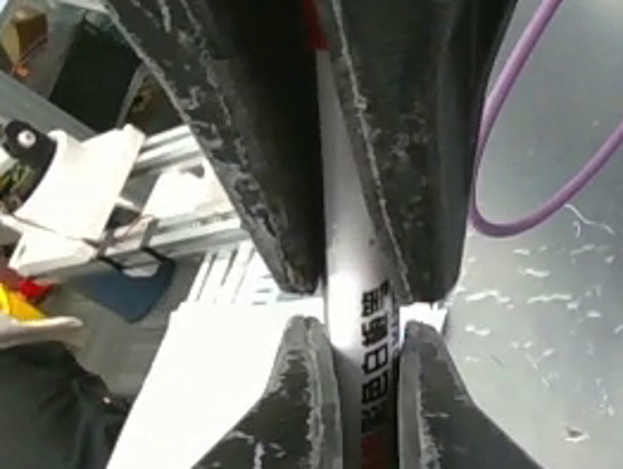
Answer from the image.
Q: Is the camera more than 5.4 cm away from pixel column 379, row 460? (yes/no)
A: Yes.
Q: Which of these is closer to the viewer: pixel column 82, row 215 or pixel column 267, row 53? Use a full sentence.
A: Looking at pixel column 82, row 215 and pixel column 267, row 53, the camera sits closer to pixel column 267, row 53.
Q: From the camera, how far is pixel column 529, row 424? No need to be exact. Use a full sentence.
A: Relative to the camera, pixel column 529, row 424 sits at a depth of 47 cm.
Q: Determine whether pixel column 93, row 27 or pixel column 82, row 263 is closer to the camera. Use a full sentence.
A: In this photo, of pixel column 93, row 27 and pixel column 82, row 263, the one closer to the camera is pixel column 82, row 263.
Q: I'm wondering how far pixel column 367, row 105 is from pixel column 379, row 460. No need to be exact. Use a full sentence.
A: The distance from pixel column 379, row 460 to pixel column 367, row 105 is 6 cm.
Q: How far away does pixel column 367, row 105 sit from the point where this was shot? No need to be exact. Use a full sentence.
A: The photo places pixel column 367, row 105 at a depth of 9 cm.
